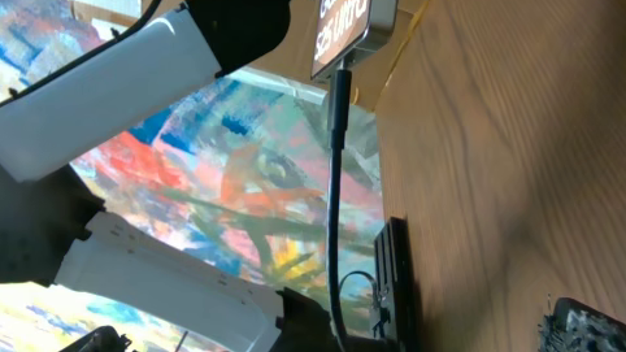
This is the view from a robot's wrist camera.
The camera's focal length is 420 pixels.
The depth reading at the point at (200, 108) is 92 cm.
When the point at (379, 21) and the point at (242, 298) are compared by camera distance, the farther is the point at (242, 298).
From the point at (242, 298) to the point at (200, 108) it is 62 cm.
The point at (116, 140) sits 100 cm from the camera.
